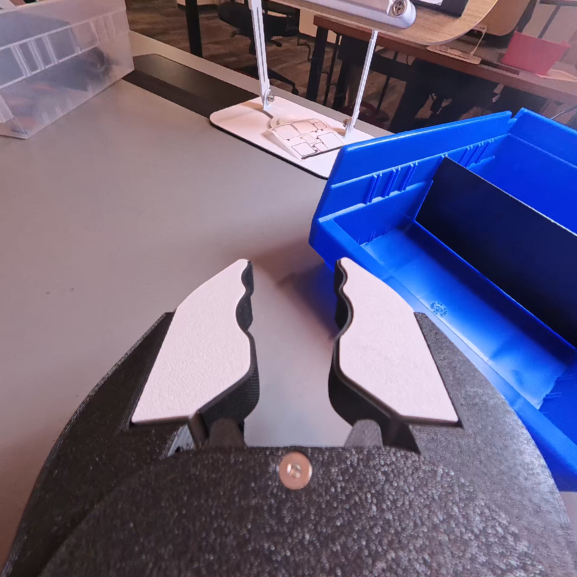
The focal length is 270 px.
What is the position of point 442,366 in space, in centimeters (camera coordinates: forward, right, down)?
(7.3, 4.2, 2.1)

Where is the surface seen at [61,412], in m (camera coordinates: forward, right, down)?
(0.159, -0.126, 0.068)

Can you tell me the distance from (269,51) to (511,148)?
399.0cm

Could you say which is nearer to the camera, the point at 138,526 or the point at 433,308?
the point at 138,526

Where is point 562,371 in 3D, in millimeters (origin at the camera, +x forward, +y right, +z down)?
(211, 217, 64)

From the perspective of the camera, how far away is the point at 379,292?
10.2 cm

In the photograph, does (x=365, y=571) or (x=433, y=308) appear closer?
(x=365, y=571)

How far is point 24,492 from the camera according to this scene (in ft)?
0.451

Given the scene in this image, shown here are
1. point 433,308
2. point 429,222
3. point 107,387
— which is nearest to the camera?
point 107,387

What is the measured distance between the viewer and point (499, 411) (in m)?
0.063

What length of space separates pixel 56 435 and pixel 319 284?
191 mm

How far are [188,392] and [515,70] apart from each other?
1.718 m

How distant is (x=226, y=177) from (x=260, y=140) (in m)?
0.097

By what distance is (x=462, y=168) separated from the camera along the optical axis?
239mm

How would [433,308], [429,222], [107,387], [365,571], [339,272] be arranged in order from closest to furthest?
[365,571]
[107,387]
[339,272]
[433,308]
[429,222]

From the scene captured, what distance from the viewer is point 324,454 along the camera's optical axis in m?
0.053

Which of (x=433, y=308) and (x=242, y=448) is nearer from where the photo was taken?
(x=242, y=448)

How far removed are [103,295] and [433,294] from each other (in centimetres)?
26.9

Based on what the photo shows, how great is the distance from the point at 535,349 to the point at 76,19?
1.977 ft

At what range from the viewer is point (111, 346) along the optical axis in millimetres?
184

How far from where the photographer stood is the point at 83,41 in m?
0.346

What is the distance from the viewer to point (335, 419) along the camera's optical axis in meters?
0.174

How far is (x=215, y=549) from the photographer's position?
43mm
